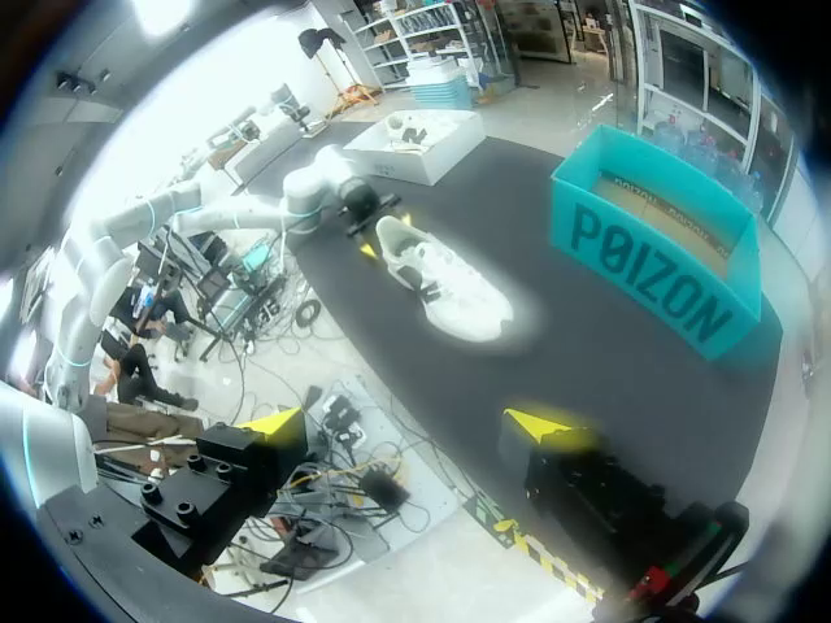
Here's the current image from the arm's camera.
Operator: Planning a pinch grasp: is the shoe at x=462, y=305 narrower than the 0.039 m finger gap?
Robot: No
